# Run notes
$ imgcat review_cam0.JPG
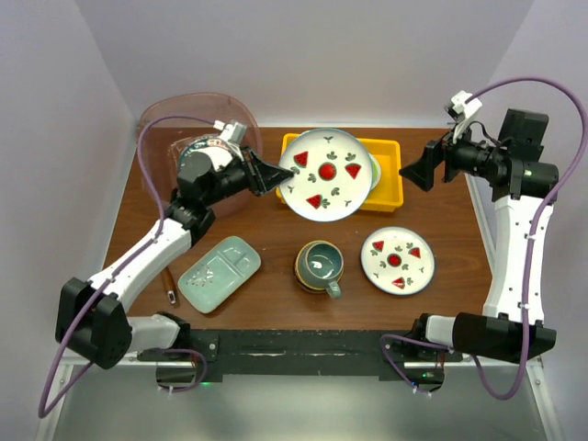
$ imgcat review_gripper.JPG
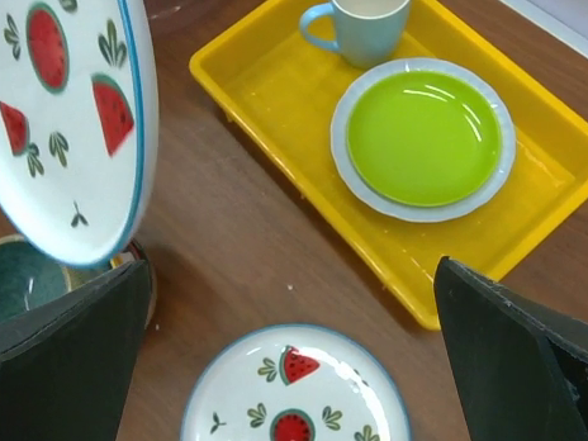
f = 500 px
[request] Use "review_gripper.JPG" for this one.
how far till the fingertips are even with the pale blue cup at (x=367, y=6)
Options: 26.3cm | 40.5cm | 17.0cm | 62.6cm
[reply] 40.5cm
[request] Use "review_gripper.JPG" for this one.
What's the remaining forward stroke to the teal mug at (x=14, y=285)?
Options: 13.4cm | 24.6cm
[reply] 13.4cm
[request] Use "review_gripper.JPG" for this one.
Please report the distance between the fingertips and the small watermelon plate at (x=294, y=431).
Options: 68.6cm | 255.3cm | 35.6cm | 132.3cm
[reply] 35.6cm
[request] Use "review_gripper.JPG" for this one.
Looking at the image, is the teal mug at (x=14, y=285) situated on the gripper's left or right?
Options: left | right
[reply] left
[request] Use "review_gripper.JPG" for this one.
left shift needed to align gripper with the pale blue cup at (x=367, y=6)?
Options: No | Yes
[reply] No
